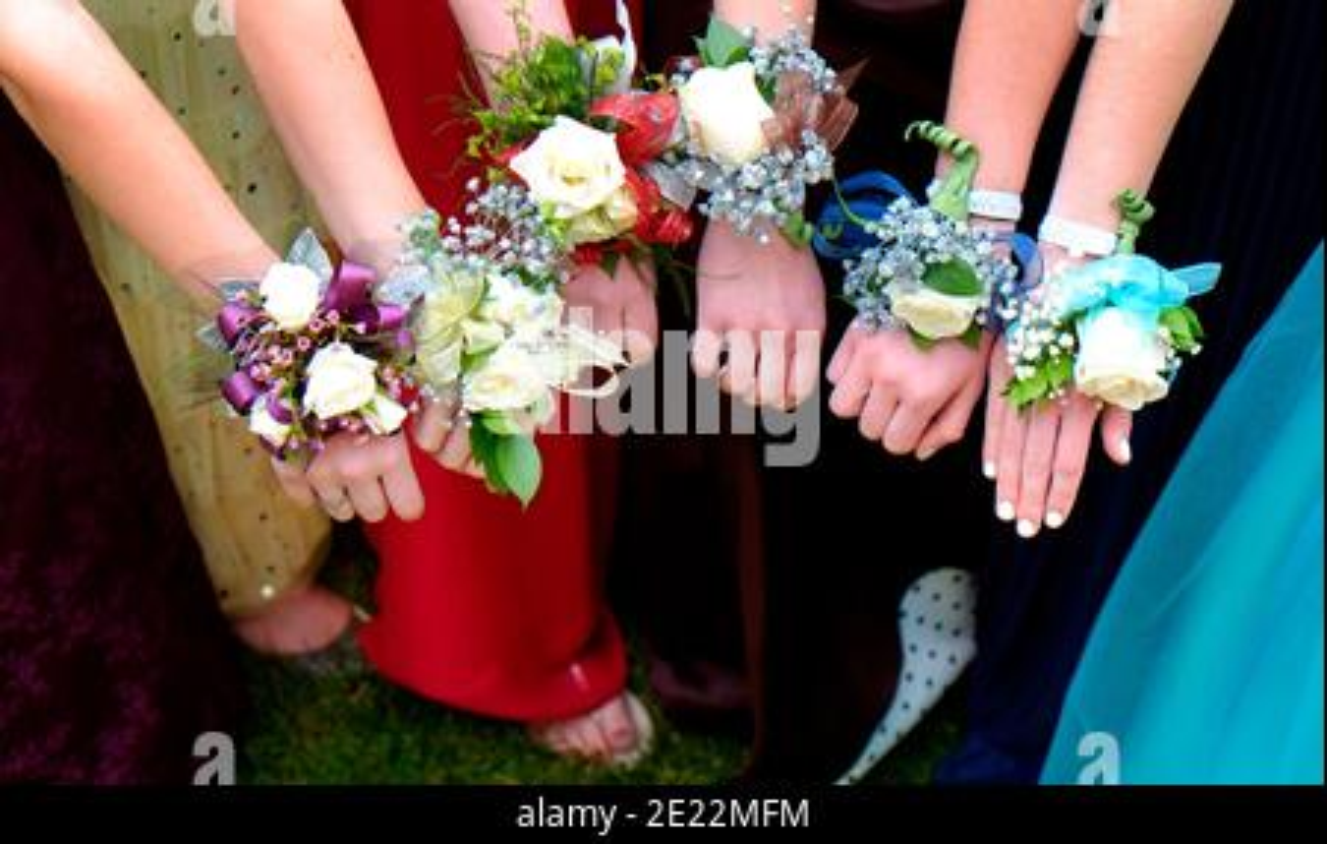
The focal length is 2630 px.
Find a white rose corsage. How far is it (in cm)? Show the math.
Location: (496, 329)
Opposite edges: (470, 187), (535, 494)
Size in pixels = sqrt((535 - 470)**2 + (494 - 187)**2) = 314 px
Physical size ~ 15.8 cm
Depth = focal length * physical size / size in pixels = 2630 * 15.8 / 314 = 132.3 cm
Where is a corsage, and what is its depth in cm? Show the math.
Location: (1110, 326)
Opposite edges: (1007, 393), (1213, 264)
Size in pixels = sqrt((1213 - 1007)**2 + (393 - 264)**2) = 243 px
Physical size ~ 12.3 cm
Depth = focal length * physical size / size in pixels = 2630 * 12.3 / 243 = 133.1 cm
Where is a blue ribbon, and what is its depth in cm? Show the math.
Location: (1133, 284)
Opposite edges: (1063, 287), (1216, 281)
Size in pixels = sqrt((1216 - 1063)**2 + (287 - 281)**2) = 153 px
Physical size ~ 7.7 cm
Depth = focal length * physical size / size in pixels = 2630 * 7.7 / 153 = 132.4 cm
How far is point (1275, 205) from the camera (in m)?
1.456
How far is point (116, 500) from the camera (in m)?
1.637
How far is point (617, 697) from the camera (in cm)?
187.9
